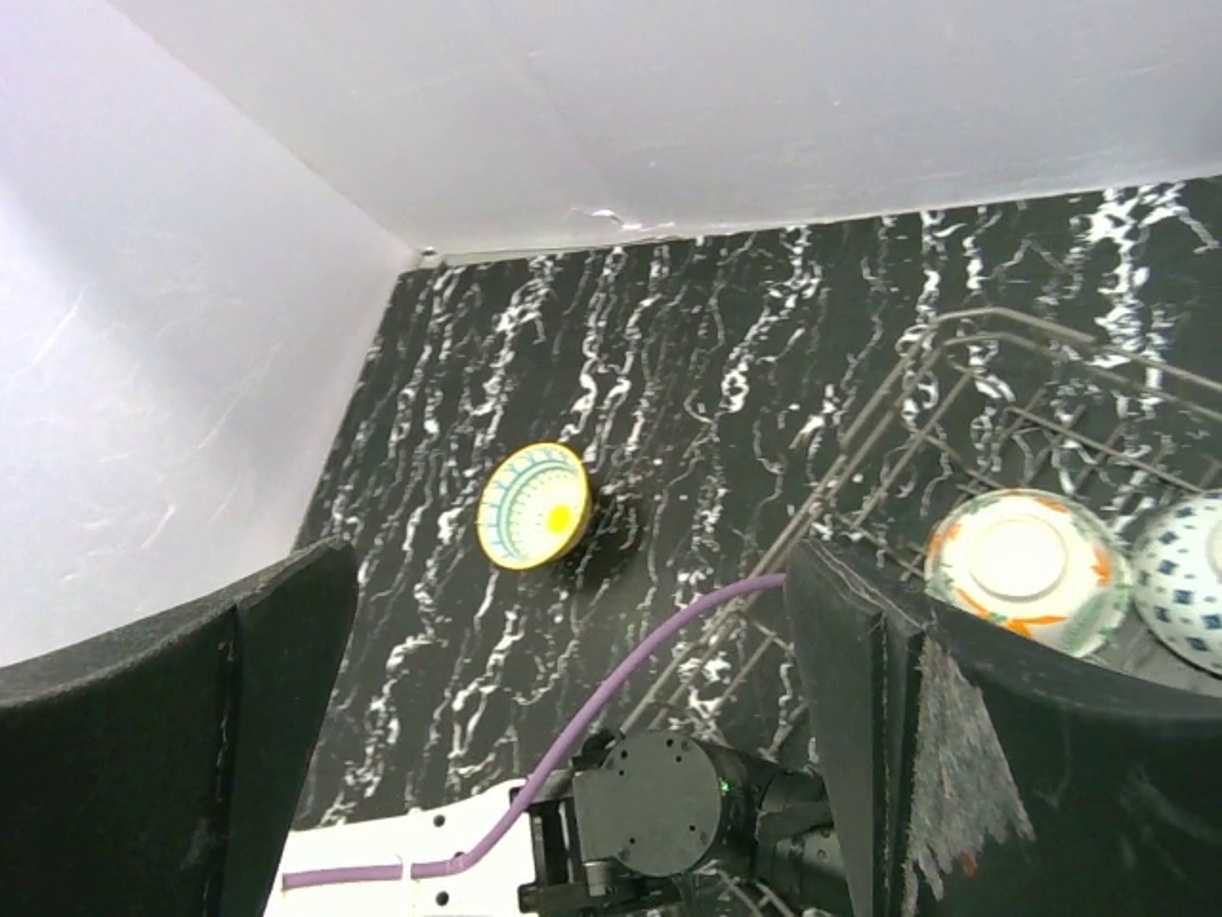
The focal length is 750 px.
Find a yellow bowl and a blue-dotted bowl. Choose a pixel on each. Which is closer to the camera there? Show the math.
Yellow bowl: at (537, 501), depth ≈ 74.4 cm
Blue-dotted bowl: at (1177, 553), depth ≈ 42.5 cm
Comparison: 42.5 < 74.4
Closer to the camera: blue-dotted bowl
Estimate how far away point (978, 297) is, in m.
0.607
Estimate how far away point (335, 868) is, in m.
0.374
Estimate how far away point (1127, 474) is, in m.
0.504
